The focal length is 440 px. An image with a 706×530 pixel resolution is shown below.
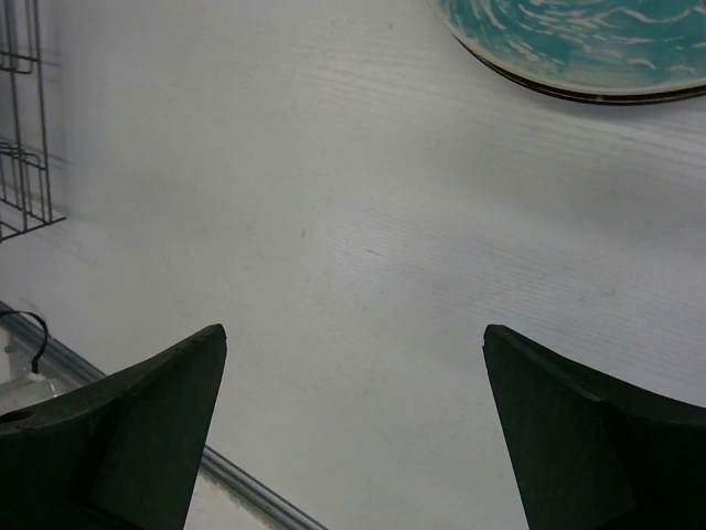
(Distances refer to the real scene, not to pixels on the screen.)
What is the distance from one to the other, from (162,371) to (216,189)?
0.298 meters

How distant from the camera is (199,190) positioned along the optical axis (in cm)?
38.6

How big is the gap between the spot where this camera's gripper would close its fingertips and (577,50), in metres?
0.152

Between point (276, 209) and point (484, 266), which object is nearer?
point (484, 266)

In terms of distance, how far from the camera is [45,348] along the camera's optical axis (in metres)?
0.590

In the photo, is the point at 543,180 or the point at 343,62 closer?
the point at 543,180

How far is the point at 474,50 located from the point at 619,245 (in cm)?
13.2

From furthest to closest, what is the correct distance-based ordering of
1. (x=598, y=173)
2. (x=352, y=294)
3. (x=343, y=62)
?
(x=352, y=294), (x=343, y=62), (x=598, y=173)

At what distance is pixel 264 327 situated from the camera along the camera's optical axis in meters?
0.382

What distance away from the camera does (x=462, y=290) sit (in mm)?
285

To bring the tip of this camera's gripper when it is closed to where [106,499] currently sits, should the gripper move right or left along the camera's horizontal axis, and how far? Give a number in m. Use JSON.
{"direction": "left", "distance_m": 0.044}

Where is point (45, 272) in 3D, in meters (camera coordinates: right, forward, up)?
(-0.406, 0.557, -0.005)

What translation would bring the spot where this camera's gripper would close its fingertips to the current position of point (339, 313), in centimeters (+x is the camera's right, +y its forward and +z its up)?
(-1.3, 19.0, -1.2)

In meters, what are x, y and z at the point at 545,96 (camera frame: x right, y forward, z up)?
(0.103, 0.238, 0.095)

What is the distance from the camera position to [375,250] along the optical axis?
1.020 feet

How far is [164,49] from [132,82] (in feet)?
0.176

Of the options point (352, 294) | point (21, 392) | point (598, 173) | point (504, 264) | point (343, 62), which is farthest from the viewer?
point (21, 392)

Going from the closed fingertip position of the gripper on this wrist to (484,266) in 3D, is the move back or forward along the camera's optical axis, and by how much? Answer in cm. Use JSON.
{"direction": "forward", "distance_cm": 12.6}

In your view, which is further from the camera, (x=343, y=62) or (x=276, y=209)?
(x=276, y=209)

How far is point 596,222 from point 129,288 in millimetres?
451

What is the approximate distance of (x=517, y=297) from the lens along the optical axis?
26.9 centimetres

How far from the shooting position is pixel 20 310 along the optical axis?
2.028ft

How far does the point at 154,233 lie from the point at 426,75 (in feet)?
1.004

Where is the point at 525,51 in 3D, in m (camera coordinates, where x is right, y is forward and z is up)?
(0.072, 0.186, 0.094)

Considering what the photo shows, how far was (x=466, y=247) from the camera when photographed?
278 millimetres

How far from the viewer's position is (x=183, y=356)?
11.4 centimetres

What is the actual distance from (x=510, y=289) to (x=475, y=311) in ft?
0.089
